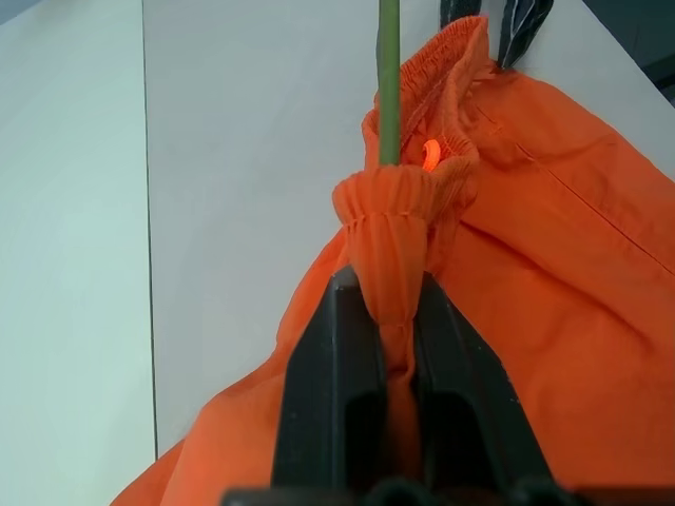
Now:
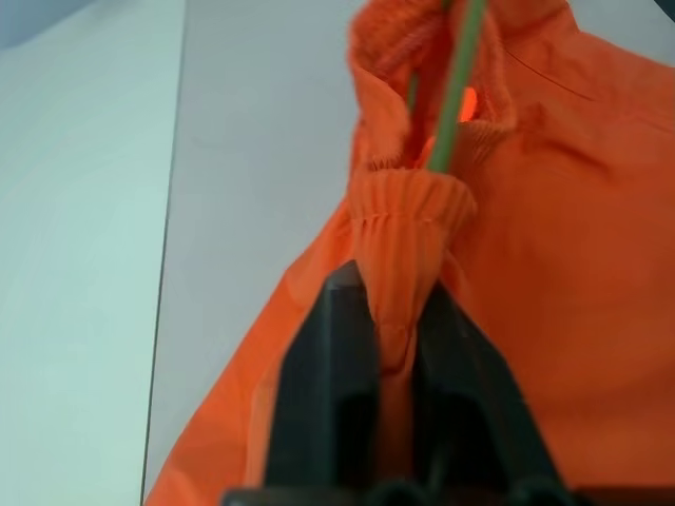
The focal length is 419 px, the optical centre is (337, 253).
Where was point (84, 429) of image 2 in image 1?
[83, 431]
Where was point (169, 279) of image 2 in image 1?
[152, 280]
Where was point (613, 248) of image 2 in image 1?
[561, 225]
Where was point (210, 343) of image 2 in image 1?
[199, 338]
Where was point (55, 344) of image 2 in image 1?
[42, 352]
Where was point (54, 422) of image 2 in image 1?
[51, 427]
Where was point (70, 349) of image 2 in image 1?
[58, 356]
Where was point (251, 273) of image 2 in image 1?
[233, 269]
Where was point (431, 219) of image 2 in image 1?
moved
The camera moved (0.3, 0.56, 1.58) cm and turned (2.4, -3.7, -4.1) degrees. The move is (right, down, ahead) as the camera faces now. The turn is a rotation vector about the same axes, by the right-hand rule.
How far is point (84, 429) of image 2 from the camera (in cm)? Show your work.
In image 1: (83, 431)
Lens distortion: small
Without the rotation = (83, 431) rotated by (-2.4, 3.7, 4.1) degrees = (102, 428)
Disparity in x = 102 - 84 = 18 px
Pixels from centre = 102 - 337 = -235 px
Depth = (focal length * move right - pixels from centre * move ahead) / disparity = (419 * 0.3 - (-235) * 1.58) / 18 = (125.7 - (-371.3)) / 18 = 497 / 18 = 27.6 cm
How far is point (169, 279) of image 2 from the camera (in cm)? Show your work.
In image 1: (152, 280)
Lens distortion: small
Without the rotation = (152, 280) rotated by (-2.4, 3.7, 4.1) degrees = (181, 285)
Disparity in x = 181 - 169 = 12 px
Pixels from centre = 181 - 337 = -156 px
Depth = (focal length * move right - pixels from centre * move ahead) / disparity = (419 * 0.3 - (-156) * 1.58) / 12 = (125.7 - (-246.48)) / 12 = 372.18 / 12 = 31.0 cm
